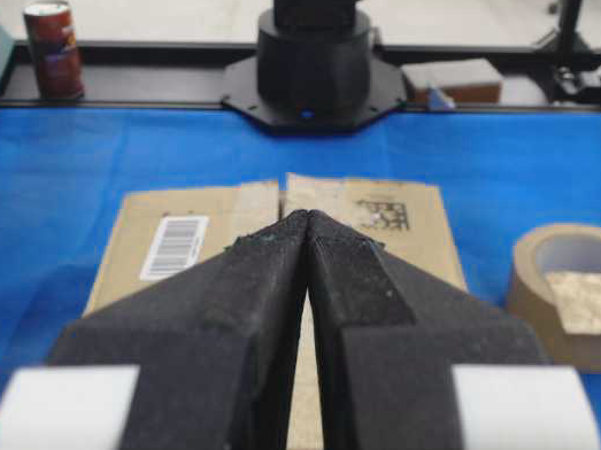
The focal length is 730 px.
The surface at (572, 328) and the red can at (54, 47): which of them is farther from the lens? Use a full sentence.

Of the surface at (572, 328) and the red can at (54, 47), the one farther from the camera is the red can at (54, 47).

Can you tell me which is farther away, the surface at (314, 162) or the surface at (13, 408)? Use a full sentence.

Ranking the surface at (314, 162) and the surface at (13, 408) by depth, the farther comes out as the surface at (314, 162).

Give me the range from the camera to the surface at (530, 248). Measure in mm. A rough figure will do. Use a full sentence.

The distance between the camera and the surface at (530, 248) comes out to 524 mm.

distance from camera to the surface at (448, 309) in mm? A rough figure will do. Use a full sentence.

In camera coordinates, the surface at (448, 309) has a depth of 83 mm.

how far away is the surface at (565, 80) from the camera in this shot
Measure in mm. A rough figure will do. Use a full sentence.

Looking through the camera, the surface at (565, 80) is about 893 mm away.

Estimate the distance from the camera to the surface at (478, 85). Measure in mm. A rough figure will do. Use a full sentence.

Measured from the camera, the surface at (478, 85) is 831 mm away.

